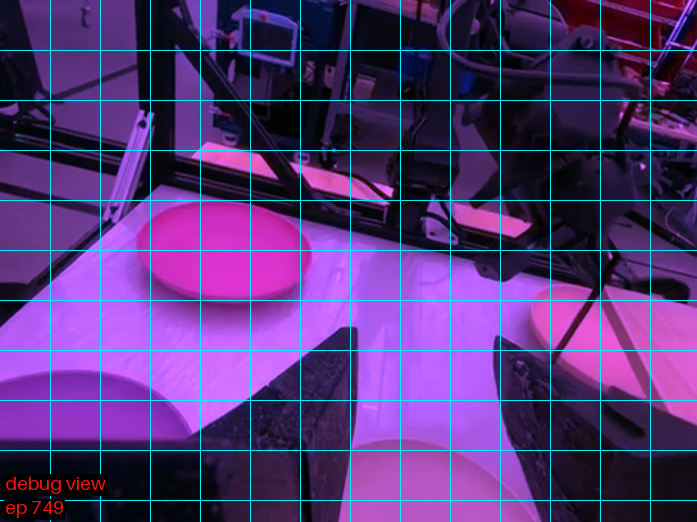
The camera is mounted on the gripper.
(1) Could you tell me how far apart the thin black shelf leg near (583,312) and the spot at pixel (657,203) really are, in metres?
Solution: 3.60
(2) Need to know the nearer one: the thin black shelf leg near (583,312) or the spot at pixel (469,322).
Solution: thin black shelf leg near (583,312)
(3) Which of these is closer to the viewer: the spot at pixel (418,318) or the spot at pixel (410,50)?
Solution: spot at pixel (418,318)
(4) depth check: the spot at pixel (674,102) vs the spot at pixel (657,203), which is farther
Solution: spot at pixel (657,203)
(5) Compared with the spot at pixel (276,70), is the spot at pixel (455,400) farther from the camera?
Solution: no
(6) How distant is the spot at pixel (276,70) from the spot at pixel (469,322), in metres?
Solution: 2.26
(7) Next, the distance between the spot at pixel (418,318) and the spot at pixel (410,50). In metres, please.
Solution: 3.04
